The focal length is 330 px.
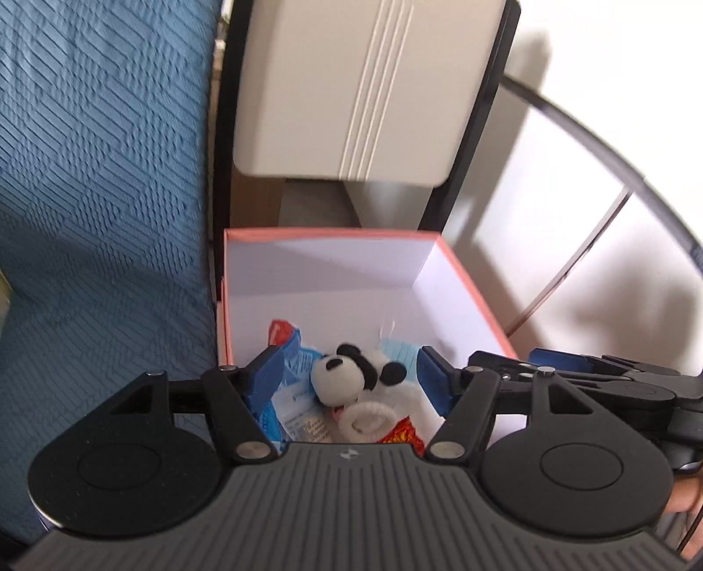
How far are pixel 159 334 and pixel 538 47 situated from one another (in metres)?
0.731

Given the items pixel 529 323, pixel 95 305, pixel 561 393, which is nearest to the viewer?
pixel 561 393

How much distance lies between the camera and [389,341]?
0.457 m

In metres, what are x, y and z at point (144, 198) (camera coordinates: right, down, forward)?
(-0.243, -0.092, 0.328)

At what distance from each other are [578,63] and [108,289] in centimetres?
77.6

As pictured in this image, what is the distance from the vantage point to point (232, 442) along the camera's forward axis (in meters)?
0.062

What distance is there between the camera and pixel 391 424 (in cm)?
32.5

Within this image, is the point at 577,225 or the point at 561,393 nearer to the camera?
the point at 561,393

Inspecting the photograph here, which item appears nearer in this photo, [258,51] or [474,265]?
[258,51]

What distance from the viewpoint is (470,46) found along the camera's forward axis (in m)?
0.322

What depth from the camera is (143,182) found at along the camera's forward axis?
12.39 inches

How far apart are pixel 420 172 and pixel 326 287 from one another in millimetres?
216

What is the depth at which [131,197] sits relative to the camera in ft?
1.057

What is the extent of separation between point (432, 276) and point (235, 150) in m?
0.339

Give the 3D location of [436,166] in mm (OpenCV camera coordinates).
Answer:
(121, -154, 439)

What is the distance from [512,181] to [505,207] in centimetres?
4.7

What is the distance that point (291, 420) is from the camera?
0.301 metres

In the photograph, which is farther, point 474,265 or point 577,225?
point 474,265

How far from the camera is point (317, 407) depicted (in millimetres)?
343

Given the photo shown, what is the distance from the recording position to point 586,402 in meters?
0.070

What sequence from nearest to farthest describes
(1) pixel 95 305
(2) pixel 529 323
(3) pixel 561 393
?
(3) pixel 561 393 → (1) pixel 95 305 → (2) pixel 529 323

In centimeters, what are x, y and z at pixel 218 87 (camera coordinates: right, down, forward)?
(-13.9, -19.8, 28.6)

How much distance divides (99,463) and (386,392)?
35.0cm
